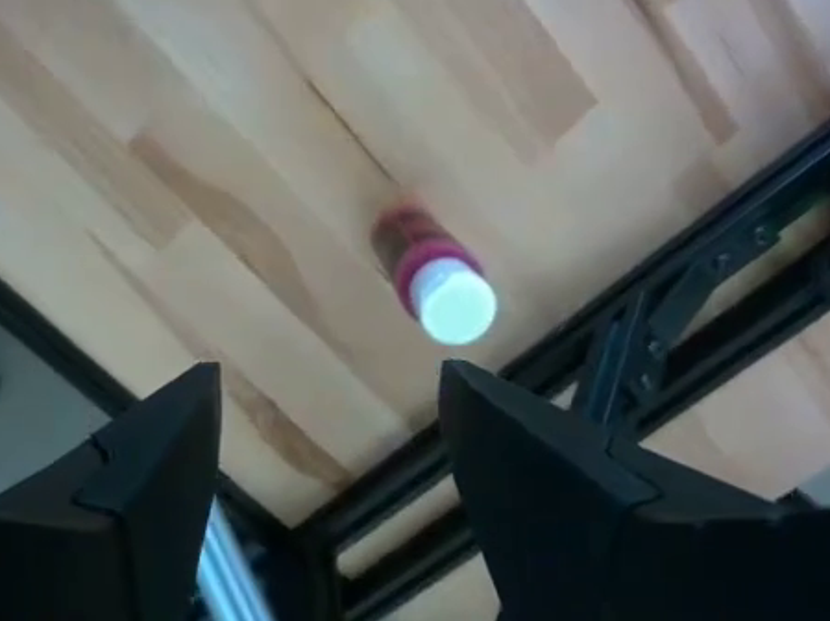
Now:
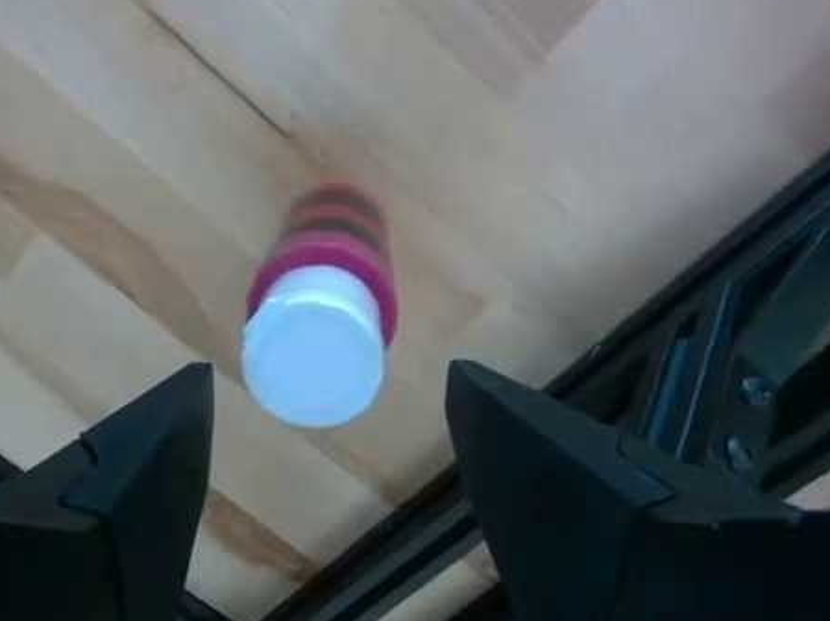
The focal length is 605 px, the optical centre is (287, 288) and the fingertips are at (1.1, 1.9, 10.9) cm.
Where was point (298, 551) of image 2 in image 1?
[339, 464]
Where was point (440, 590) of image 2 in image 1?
[428, 503]
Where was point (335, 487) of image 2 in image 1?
[371, 413]
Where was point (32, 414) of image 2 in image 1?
[151, 350]
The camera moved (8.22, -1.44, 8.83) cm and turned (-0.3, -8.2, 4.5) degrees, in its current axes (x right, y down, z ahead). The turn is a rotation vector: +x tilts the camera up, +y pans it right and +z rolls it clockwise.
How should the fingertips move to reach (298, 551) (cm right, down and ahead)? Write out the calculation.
Same point in image 1: (339, 464)
Lens distortion: small
Corrected for the turn = (339, 464) rotated by (0.3, 8.2, -4.5) degrees = (442, 457)
Parallax in x = 442 − 298 = 144 px
Pixels from centre = 442 − 287 = 155 px
Depth = (focal length × move right − pixels from centre × move ahead) ÷ parallax = (605 × 8.22 − 155 × 8.83) ÷ 144 = (4973.1 − 1368.65) ÷ 144 = 3604.45 ÷ 144 = 25.0 cm
Right of the camera = (x − centre x) × depth ÷ focal length = (298 − 287) × 25.0 ÷ 605 = 0.5 cm
Down from the camera = (y − centre y) × depth ÷ focal length = (551 − 288) × 25.0 ÷ 605 = 10.9 cm
Offset = (right, down, depth) − fingertips = (0.5, 10.9, 25.0) − (1.1, 1.9, 10.9) = (-0.6, 9.0, 14.1) cm
Between the fingers? no
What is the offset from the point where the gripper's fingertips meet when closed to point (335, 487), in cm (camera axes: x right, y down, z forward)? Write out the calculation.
Same point in image 1: (371, 413)
Lens distortion: small
Corrected for the turn = (371, 413) rotated by (0.3, 8.2, -4.5) degrees = (471, 403)
Parallax in x = 471 − 335 = 136 px
Pixels from centre = 471 − 287 = 184 px
Depth = (focal length × move right − pixels from centre × move ahead) ÷ parallax = (605 × 8.22 − 184 × 8.83) ÷ 136 = (4973.1 − 1624.72) ÷ 136 = 3348.38 ÷ 136 = 24.6 cm
Right of the camera = (x − centre x) × depth ÷ focal length = (335 − 287) × 24.6 ÷ 605 = 2.0 cm
Down from the camera = (y − centre y) × depth ÷ focal length = (487 − 288) × 24.6 ÷ 605 = 8.1 cm
Offset = (right, down, depth) − fingertips = (2.0, 8.1, 24.6) − (1.1, 1.9, 10.9) = (0.9, 6.2, 13.7) cm
Between the fingers? no
